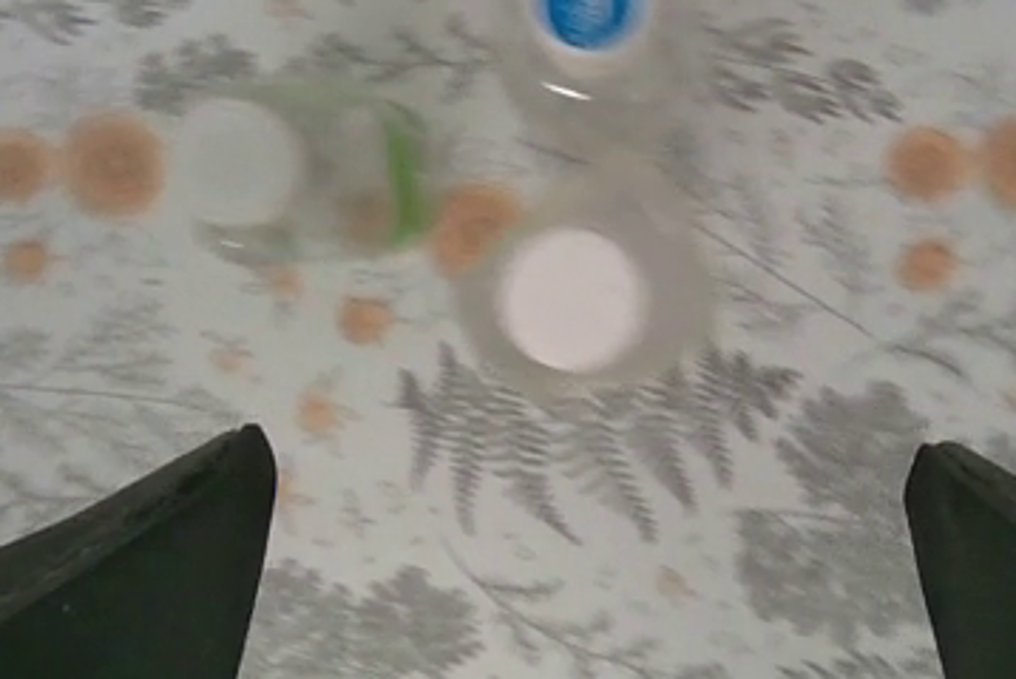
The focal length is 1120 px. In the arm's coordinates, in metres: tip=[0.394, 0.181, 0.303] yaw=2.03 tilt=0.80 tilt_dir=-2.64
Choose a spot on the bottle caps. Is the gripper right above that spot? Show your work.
Bottle caps: pixel (574, 299)
Where the gripper would land: (611, 383)
Gap right in the image ≈ -0.008 m
Gap up in the image ≈ 0.017 m
Image right, in the arm's axes = (cos(yaw), sin(yaw)) = (cos(2.03), sin(2.03)) = (-0.443, 0.896)
Image up, in the arm's axes = (-sin(yaw), cos(yaw)) = (-0.896, -0.443)
Move = gap right · image right + gap up · image up = -0.008 · (-0.443, 0.896) + 0.017 · (-0.896, -0.443) = (-0.012, -0.015) m
Target = tip + move = (0.394, 0.181) + (-0.012, -0.015) = (0.382, 0.166) m
Distance to move = √((-0.012)² + (-0.015)²) = 0.019 m
Lined up (within 0.02 m)? 0.019 < 0.02, so yes
